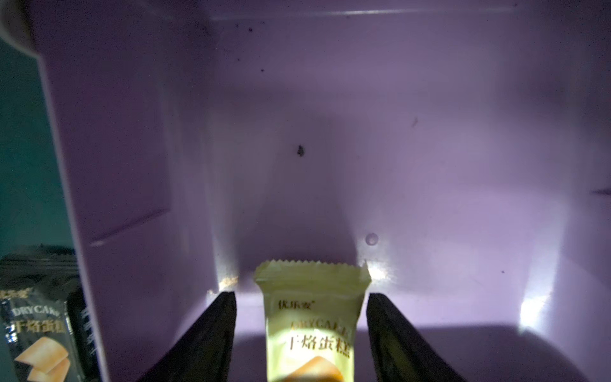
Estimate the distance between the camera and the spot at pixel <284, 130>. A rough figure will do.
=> 0.10 metres
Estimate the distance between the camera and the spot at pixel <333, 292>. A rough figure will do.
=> 0.09 metres
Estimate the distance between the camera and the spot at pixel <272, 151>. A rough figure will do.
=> 0.11 metres
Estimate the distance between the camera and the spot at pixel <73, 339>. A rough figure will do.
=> 0.12 metres
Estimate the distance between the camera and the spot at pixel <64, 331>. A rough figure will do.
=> 0.11 metres
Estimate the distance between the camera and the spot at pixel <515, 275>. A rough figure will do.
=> 0.11 metres
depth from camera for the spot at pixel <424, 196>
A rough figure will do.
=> 0.11 metres
